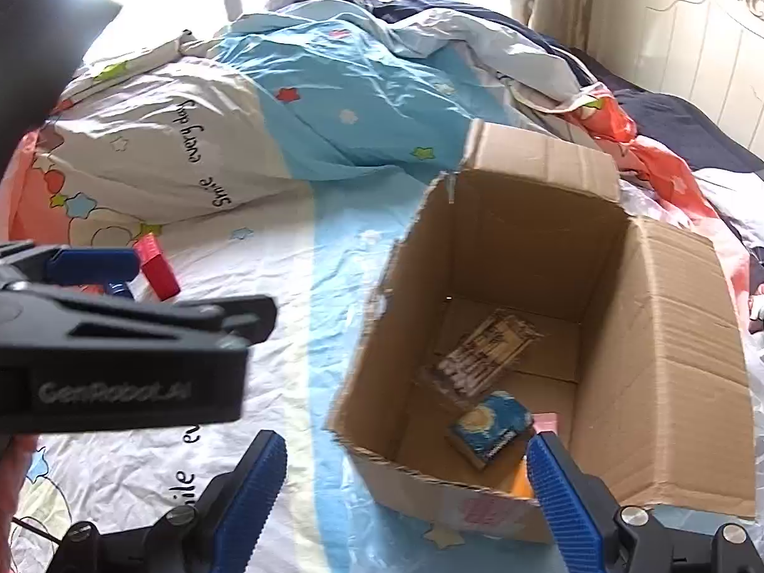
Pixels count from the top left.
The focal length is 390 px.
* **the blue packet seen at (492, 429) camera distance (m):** 0.304
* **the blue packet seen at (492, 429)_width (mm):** 43
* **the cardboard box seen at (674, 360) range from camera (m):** 0.185
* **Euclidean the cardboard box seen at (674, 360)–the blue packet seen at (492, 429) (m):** 0.159
